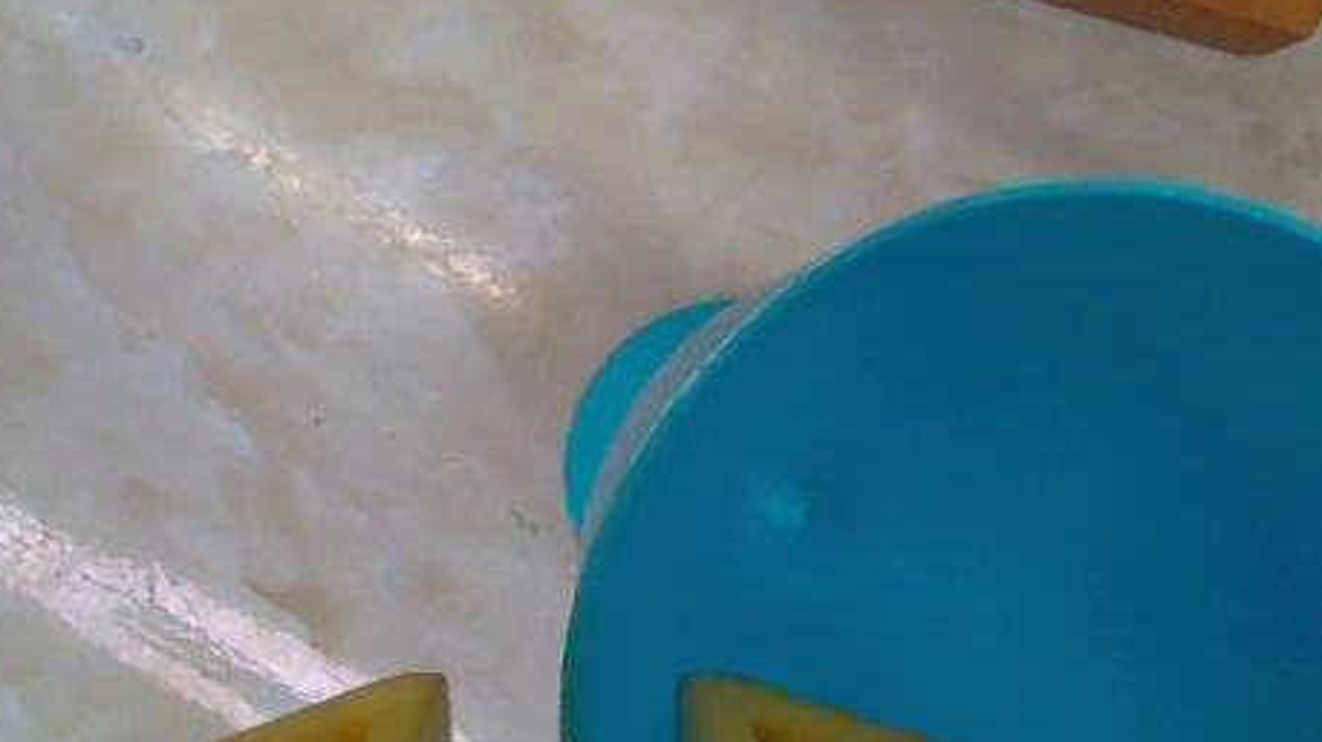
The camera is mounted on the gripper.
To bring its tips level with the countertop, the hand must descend 157 mm.
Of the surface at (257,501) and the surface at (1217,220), the surface at (257,501) is lower.
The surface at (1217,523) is 134 mm above the countertop.
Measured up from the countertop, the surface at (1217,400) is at 140 mm.
